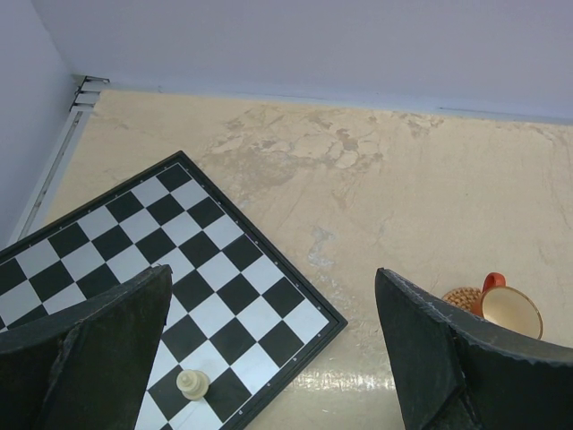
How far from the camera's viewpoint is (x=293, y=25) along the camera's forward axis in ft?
1.661

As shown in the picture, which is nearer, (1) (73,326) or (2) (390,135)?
(1) (73,326)

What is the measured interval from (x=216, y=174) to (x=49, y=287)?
0.237m

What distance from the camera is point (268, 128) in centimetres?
54.5

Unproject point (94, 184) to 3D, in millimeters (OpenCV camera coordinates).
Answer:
(-265, -45, 465)

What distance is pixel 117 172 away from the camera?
478 mm

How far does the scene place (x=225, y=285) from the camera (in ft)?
1.268

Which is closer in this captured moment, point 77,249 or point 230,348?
point 230,348

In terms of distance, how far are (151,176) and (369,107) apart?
36.7 cm

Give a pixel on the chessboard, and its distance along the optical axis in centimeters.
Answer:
(180, 260), 39.7 centimeters

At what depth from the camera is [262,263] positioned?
0.404 m

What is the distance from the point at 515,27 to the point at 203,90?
0.483 m

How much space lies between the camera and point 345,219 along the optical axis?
0.470 m

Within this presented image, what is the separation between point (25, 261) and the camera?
383 mm

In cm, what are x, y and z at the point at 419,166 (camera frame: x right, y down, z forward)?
(19.4, -7.9, 53.2)

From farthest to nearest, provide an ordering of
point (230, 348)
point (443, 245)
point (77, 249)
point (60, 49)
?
point (60, 49), point (443, 245), point (77, 249), point (230, 348)

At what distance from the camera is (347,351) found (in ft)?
1.252

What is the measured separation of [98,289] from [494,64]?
0.649 meters
